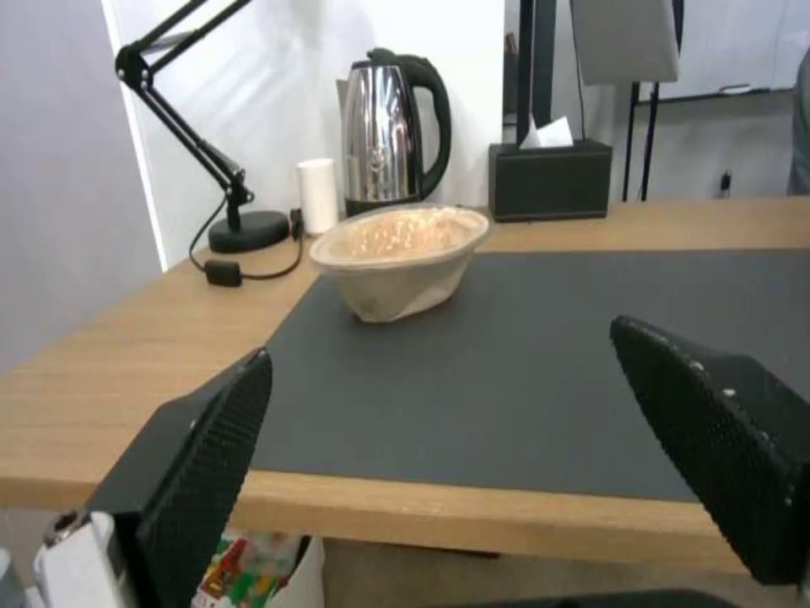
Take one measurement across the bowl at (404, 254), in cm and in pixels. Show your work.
Actual size ≈ 12.9 cm
Opposite edges: (389, 208), (423, 310)
Size in the image = √((423 - 389)² + (310 - 208)²) = 108 px
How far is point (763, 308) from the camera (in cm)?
41.0
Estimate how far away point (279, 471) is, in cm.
25.7
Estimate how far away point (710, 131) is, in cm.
255.6
